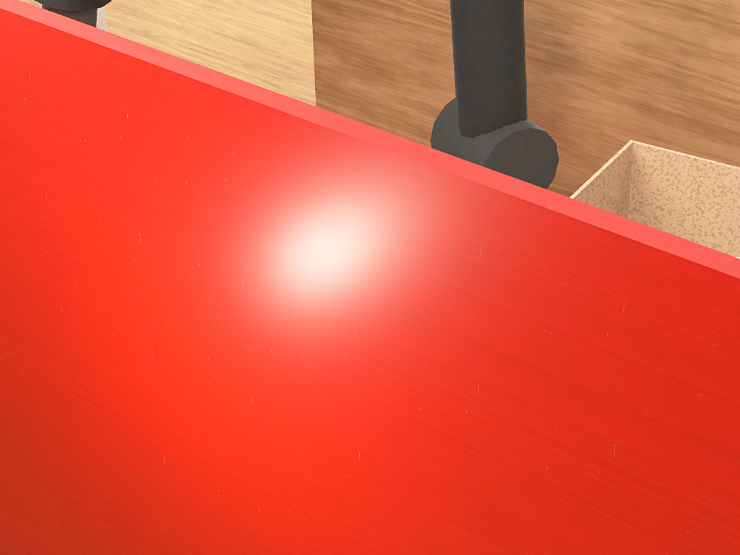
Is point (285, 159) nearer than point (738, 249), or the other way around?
point (285, 159)

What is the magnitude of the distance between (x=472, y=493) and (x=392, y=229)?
21.3cm

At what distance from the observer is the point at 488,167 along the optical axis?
77.12 inches

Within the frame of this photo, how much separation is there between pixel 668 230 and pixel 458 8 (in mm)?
330

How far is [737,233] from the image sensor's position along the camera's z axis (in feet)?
6.171

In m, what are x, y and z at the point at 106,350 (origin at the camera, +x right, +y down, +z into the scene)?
(-0.230, 0.063, 1.555)

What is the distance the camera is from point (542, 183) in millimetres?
2008

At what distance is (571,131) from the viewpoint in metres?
2.487

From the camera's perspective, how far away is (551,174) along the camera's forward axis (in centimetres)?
200.9

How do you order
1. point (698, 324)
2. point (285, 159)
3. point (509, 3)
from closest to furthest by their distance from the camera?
1. point (698, 324)
2. point (285, 159)
3. point (509, 3)

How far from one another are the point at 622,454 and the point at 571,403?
0.157 ft

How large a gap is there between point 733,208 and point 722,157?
48.4 cm

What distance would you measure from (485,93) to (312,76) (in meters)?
2.647

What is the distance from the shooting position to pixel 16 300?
1617 mm

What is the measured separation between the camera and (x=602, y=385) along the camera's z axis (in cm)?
118.1

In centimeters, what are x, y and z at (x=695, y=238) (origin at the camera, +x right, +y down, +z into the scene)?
(35.0, -4.2, 191.3)

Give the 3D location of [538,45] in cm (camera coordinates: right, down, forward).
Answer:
(23.3, -32.0, 245.9)

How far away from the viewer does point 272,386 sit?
1.420 m

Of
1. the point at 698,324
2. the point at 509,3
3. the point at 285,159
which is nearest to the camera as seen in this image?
the point at 698,324

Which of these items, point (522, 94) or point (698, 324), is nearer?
point (698, 324)

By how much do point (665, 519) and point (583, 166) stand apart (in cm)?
134.6

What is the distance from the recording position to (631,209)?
1.940 m
